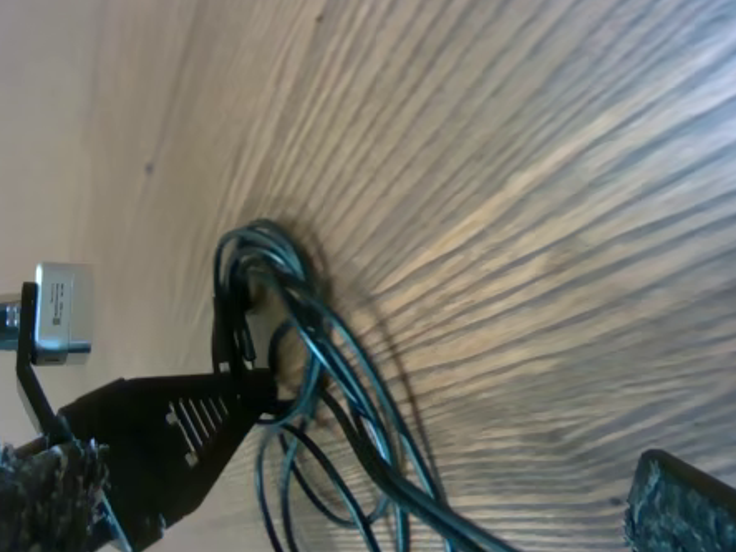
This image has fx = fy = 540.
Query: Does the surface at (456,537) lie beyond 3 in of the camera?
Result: Yes
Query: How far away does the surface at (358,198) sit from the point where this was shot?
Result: I'd estimate 0.224 m.
